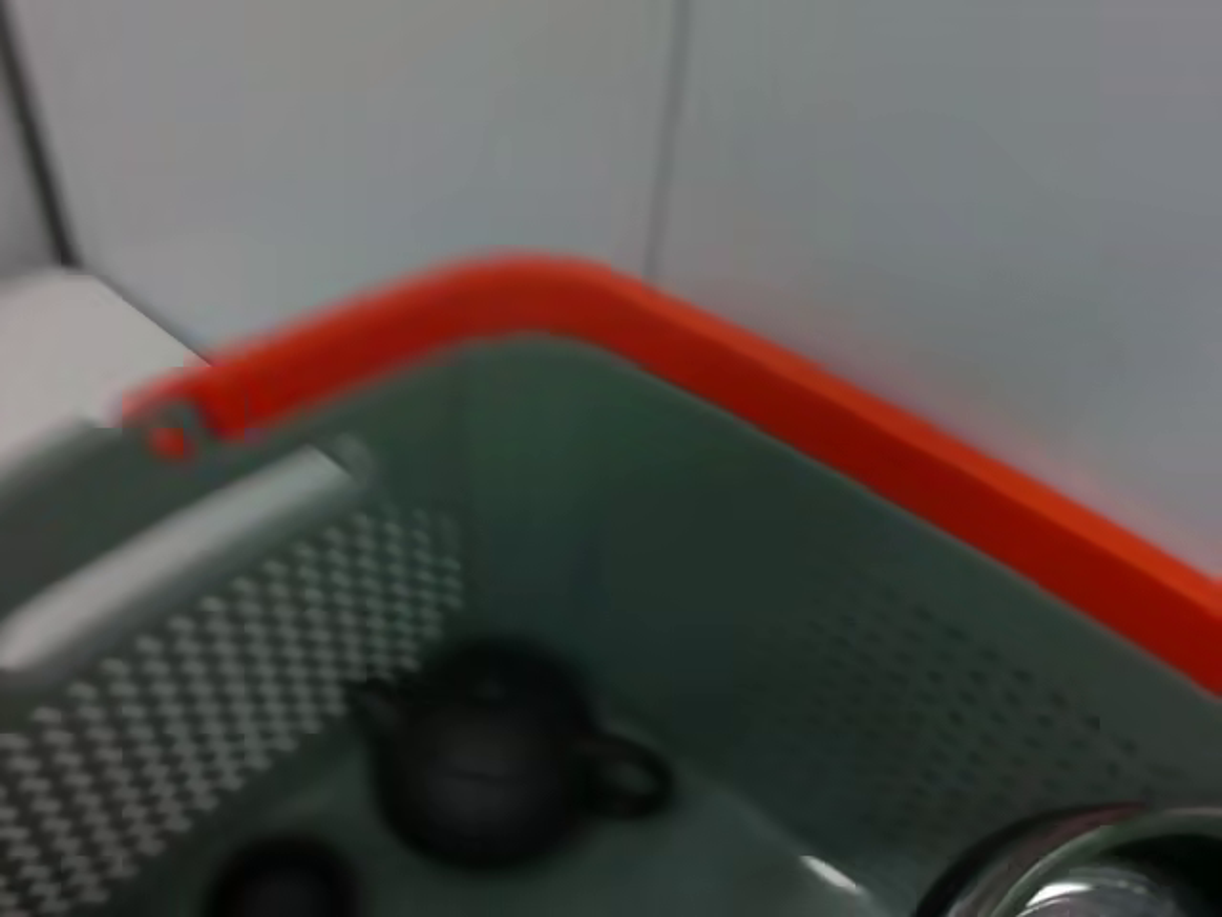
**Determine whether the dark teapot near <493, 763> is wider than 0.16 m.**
No

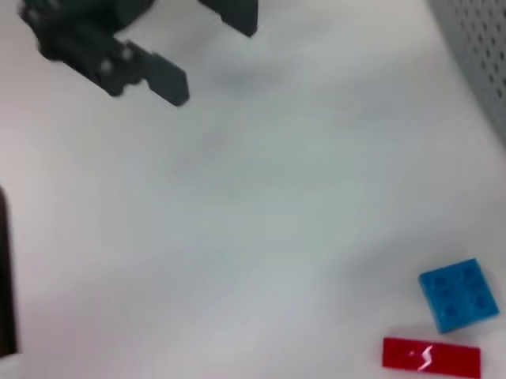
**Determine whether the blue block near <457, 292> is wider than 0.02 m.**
Yes

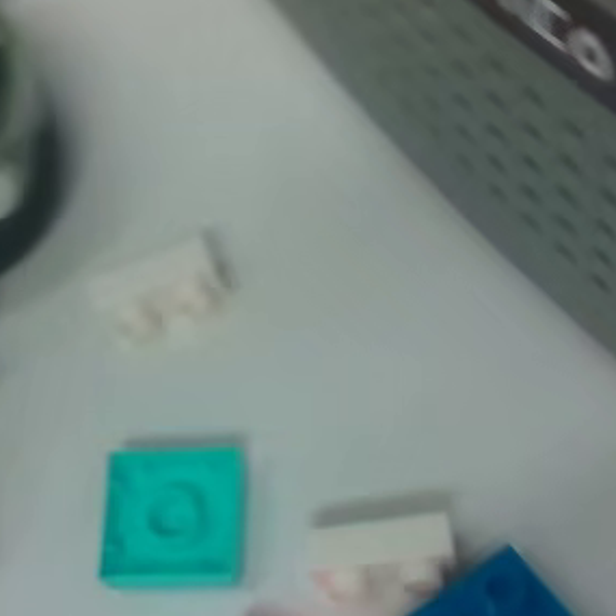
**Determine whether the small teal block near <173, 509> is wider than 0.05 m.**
No

